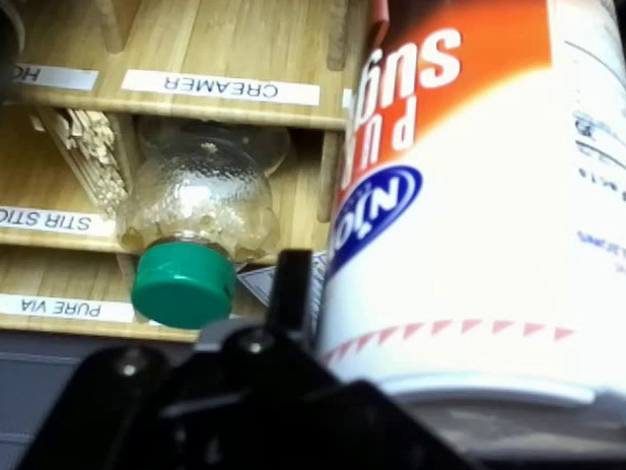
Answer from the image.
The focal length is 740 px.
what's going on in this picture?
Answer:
an upside-down view of a wooden organizer with labeled compartments, a clear bottle with a green cap, and a large white and orange container next to a black gripper.
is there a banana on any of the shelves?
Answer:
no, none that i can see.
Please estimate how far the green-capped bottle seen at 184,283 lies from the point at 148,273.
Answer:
Approx. 0.6 inches.
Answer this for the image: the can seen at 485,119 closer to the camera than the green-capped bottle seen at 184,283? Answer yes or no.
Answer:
Yes.
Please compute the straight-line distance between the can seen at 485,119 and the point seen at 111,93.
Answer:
Approx. 8.0 inches.
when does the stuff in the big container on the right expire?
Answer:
i can't tell from the photo when it expires.
